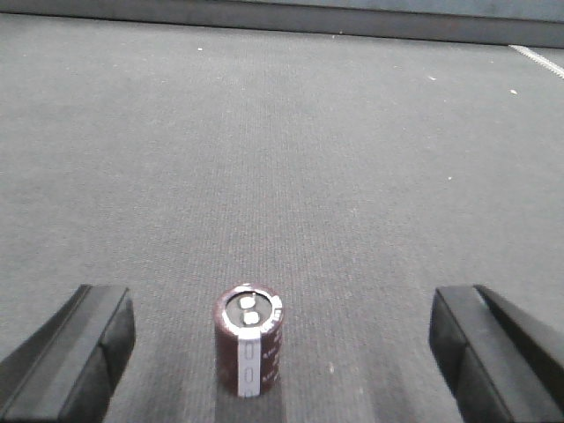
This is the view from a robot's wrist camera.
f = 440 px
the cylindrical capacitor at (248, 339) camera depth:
0.165 meters
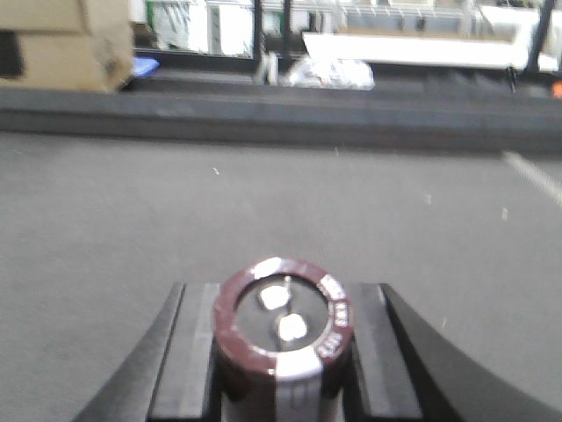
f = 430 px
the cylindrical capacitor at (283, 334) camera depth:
0.096 meters
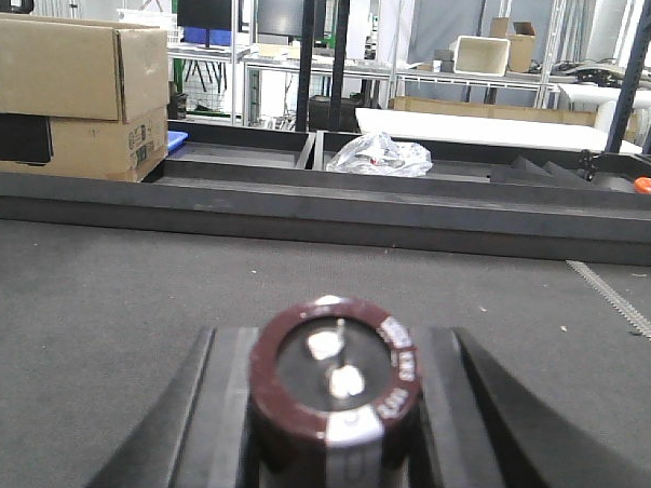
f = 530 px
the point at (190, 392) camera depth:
0.093 meters
